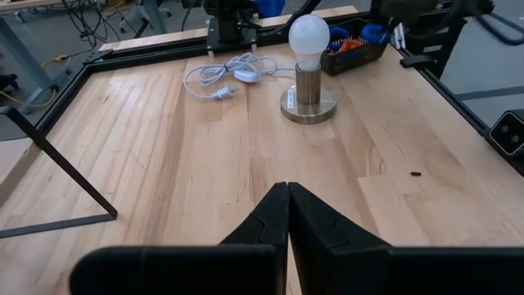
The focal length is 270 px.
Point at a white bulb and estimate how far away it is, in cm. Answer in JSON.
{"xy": [309, 28], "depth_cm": 36.7}
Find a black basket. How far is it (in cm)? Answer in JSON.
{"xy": [337, 62], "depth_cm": 51.0}
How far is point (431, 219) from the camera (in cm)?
30.0
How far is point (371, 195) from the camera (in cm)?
33.2
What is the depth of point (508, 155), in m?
0.339
